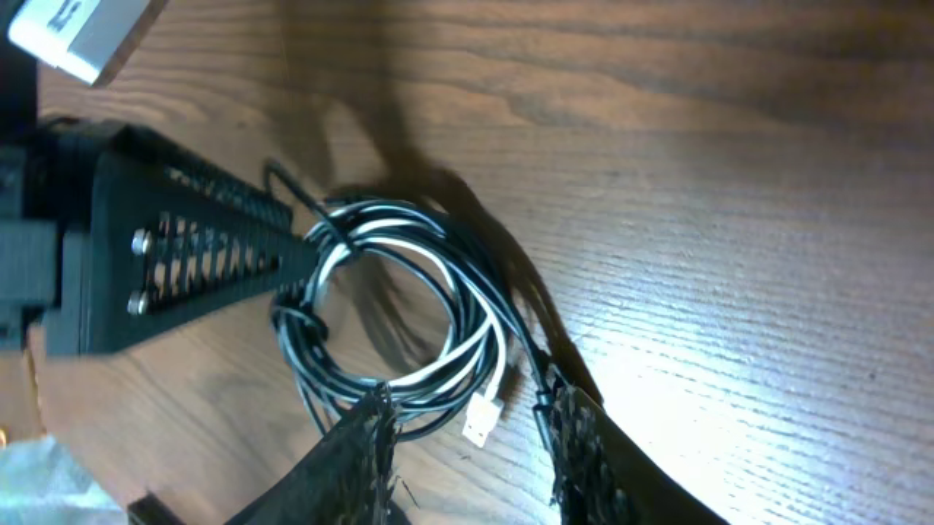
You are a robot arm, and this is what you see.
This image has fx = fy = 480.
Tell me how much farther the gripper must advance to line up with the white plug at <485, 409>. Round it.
about 0.10 metres
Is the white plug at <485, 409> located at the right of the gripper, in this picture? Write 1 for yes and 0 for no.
1
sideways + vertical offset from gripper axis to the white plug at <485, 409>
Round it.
right 0.01 metres and down 0.09 metres
